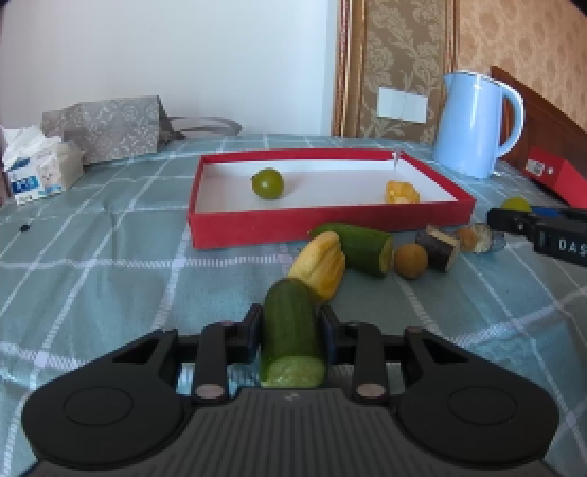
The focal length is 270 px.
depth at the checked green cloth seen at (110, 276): 19 centimeters
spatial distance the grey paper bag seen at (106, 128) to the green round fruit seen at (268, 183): 40 centimeters
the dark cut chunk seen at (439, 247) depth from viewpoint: 21 centimeters
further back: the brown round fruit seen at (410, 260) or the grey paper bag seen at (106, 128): the grey paper bag
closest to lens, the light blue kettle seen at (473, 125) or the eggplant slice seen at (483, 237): the eggplant slice
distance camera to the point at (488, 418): 4 centimeters
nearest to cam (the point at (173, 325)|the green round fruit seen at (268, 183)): the point at (173, 325)
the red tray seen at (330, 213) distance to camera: 23 centimeters
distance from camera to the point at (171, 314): 17 centimeters
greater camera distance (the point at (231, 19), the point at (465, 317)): the point at (231, 19)
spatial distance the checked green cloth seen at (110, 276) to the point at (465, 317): 28 centimeters
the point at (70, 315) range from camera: 15 centimeters
